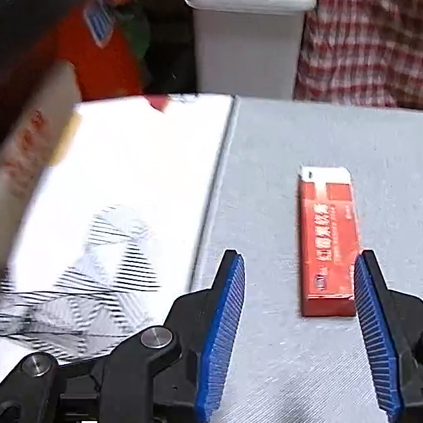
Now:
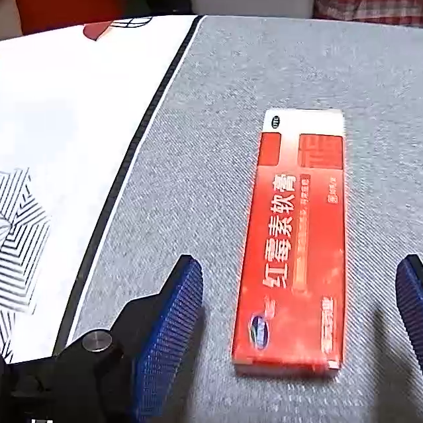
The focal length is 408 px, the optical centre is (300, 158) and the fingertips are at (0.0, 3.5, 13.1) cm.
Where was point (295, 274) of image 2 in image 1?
[334, 260]
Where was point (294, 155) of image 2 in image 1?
[324, 193]
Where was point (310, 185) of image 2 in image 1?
[335, 210]
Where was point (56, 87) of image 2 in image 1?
[141, 146]
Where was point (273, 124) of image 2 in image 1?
[309, 176]
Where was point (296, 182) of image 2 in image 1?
[327, 208]
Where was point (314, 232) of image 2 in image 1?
[341, 236]
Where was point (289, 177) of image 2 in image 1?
[323, 205]
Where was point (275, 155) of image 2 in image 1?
[312, 193]
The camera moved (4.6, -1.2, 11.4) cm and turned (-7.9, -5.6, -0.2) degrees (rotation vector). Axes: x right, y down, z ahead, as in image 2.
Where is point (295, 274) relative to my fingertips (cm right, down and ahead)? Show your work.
In image 1: (334, 260)
Lens distortion: small
Corrected for the turn = (334, 260) rotated by (7.9, 5.6, 0.2) degrees = (373, 203)
Shift in x = 373 - 295 = 78 px
Pixels from centre = 373 - 300 = 73 px
Depth = (focal length * move right - pixels from centre * move ahead) / shift = (408 * 4.6 - 73 * 11.4) / 78 = (1876.8 - 832.2) / 78 = 1044.6 / 78 = 13.4 cm
Right of the camera ≈ -0.2 cm
Down from the camera ≈ 4.0 cm
Offset = (right, down, depth) - fingertips = (-0.2, 4.0, 13.4) - (0.0, 3.5, 13.1) = (-0.2, 0.5, 0.3) cm
Between the fingers? yes
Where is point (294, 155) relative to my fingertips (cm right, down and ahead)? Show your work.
In image 1: (324, 193)
Lens distortion: small
Corrected for the turn = (324, 193) rotated by (7.9, 5.6, 0.2) degrees = (364, 137)
Shift in x = 364 - 294 = 70 px
Pixels from centre = 364 - 300 = 64 px
Depth = (focal length * move right - pixels from centre * move ahead) / shift = (408 * 4.6 - 64 * 11.4) / 70 = (1876.8 - 729.6) / 70 = 1147.2 / 70 = 16.4 cm
Right of the camera = (x - centre x) * depth / focal length = (294 - 300) * 16.4 / 408 = -0.2 cm
Down from the camera = (y - centre y) * depth / focal length = (155 - 158) * 16.4 / 408 = -0.1 cm
Offset = (right, down, depth) - fingertips = (-0.2, -0.1, 16.4) - (0.0, 3.5, 13.1) = (-0.2, -3.6, 3.3) cm
Between the fingers? no
